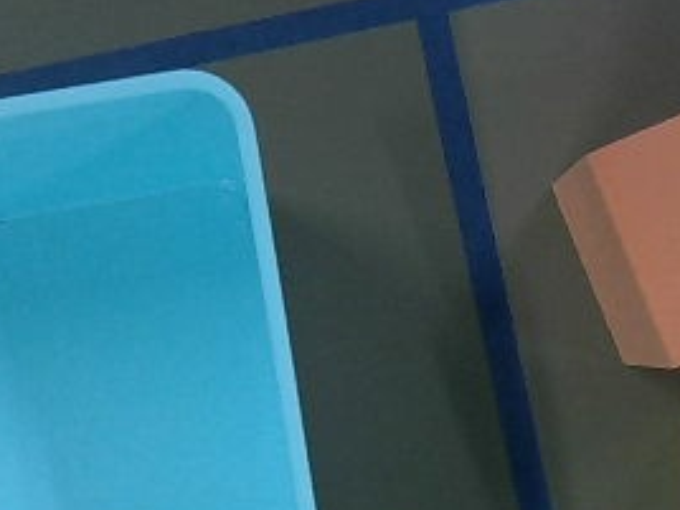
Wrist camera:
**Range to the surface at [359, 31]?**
~36.8 cm.

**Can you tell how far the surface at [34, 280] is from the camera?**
~36.1 cm.

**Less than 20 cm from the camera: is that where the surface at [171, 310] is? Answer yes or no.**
No.

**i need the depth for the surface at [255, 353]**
~36.0 cm.

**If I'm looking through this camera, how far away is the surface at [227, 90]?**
~26.7 cm.

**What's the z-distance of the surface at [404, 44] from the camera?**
~36.8 cm.

